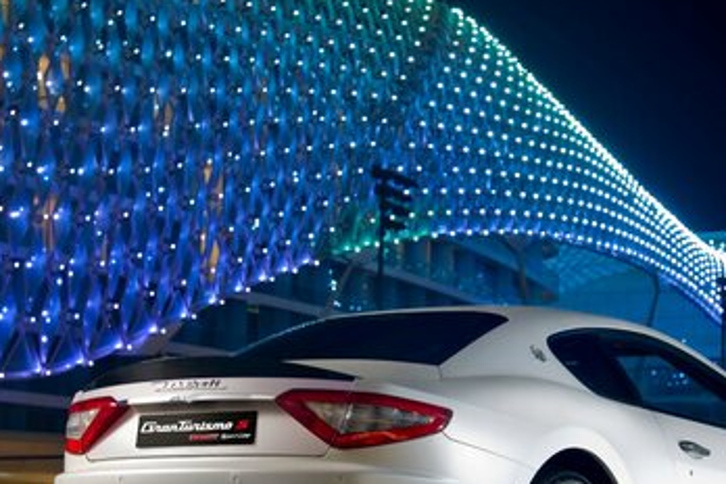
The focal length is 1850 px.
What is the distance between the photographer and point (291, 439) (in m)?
7.00

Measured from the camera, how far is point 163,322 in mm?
52010

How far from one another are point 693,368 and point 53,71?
122 feet

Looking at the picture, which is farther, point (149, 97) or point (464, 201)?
point (464, 201)

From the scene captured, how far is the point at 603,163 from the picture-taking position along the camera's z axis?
77.8 metres

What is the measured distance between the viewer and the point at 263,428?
7082 millimetres

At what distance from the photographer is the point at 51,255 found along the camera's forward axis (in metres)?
46.8

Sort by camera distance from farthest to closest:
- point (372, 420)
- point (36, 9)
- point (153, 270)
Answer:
point (153, 270)
point (36, 9)
point (372, 420)

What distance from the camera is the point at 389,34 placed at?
203 ft

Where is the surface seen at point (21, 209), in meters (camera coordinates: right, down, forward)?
(-8.24, -0.78, 44.96)

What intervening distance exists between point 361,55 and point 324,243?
628 centimetres

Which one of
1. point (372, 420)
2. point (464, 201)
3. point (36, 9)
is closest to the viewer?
point (372, 420)

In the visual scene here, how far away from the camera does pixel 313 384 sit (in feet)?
23.2

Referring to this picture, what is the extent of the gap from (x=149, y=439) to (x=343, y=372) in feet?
2.81

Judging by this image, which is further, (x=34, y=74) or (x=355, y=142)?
(x=355, y=142)

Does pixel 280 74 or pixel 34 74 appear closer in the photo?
pixel 34 74

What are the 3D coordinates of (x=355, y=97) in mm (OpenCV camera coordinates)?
(-233, -4661, 59489)

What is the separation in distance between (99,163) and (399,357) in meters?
40.7

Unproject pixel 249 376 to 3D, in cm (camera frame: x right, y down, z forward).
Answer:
(-44, 53, 725)

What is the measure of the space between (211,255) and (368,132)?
9.30 meters

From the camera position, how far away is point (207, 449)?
23.7ft

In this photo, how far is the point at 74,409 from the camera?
7.84m

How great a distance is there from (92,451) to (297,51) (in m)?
48.6
